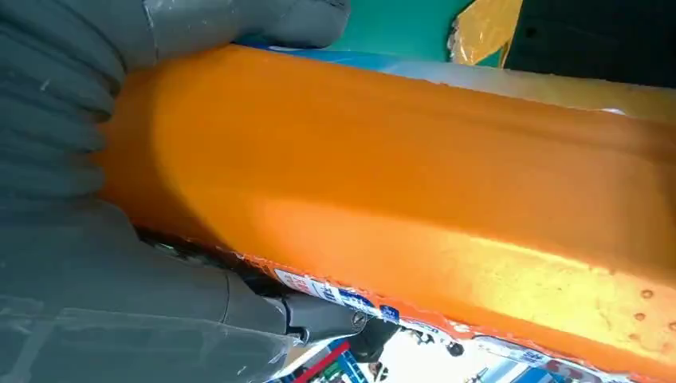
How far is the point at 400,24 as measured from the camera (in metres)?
0.341

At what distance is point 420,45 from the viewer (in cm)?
38.5

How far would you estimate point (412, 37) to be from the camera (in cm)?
36.7

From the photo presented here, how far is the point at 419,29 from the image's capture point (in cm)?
36.4

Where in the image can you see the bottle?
(398, 200)

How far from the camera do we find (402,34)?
354 millimetres

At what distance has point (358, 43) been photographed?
328mm
